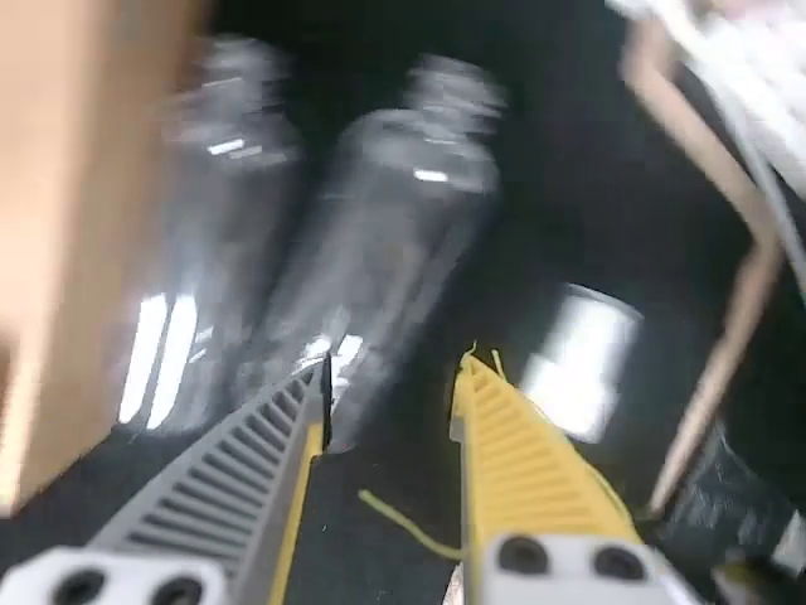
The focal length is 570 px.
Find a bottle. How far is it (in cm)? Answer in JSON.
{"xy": [404, 202], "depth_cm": 18.7}
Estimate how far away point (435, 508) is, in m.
0.20
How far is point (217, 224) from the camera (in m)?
0.18
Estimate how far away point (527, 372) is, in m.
0.19
